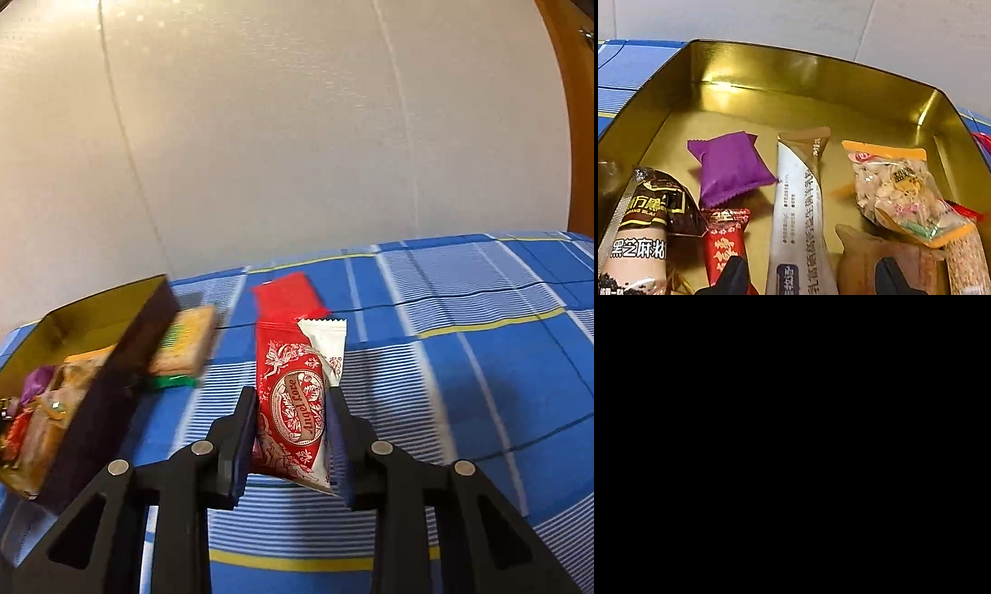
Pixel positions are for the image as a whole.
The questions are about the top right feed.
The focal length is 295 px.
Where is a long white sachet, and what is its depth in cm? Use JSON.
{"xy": [801, 233], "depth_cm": 18.1}
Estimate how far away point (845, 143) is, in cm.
22.0
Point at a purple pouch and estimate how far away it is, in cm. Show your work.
Location: (729, 166)
Opposite edges: (699, 174), (762, 160)
Span in the image = sqrt((762 - 699)^2 + (174 - 160)^2) = 65 px
Real span: about 4.5 cm
Depth = focal length * real span / span in the image = 295 * 4.5 / 65 = 20.4 cm
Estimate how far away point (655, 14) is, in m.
0.346
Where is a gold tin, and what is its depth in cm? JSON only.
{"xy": [813, 74], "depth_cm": 29.2}
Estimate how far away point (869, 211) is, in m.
0.196
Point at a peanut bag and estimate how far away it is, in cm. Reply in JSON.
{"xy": [897, 190], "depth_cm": 19.5}
